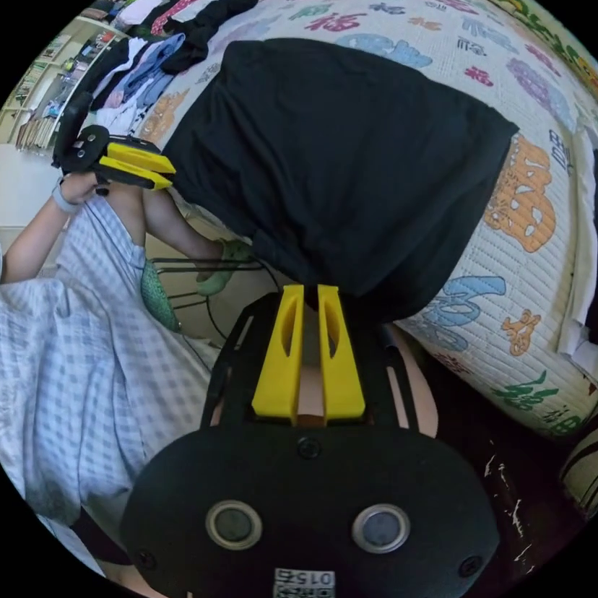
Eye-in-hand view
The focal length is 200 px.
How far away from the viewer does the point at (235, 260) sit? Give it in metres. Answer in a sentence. The camera sees the point at (235, 260) at a depth of 0.499 m.
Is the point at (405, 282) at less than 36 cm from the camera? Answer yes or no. yes
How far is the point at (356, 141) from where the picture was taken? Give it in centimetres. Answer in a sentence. Along the camera's viewing axis, the point at (356, 141) is 15.5 cm out.
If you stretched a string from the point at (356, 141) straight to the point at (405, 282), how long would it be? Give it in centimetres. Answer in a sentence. Measured point to point, the point at (356, 141) and the point at (405, 282) are 14.3 cm apart.
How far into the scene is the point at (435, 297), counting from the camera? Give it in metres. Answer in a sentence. Along the camera's viewing axis, the point at (435, 297) is 0.159 m out.
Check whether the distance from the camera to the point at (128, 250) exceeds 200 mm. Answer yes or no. yes
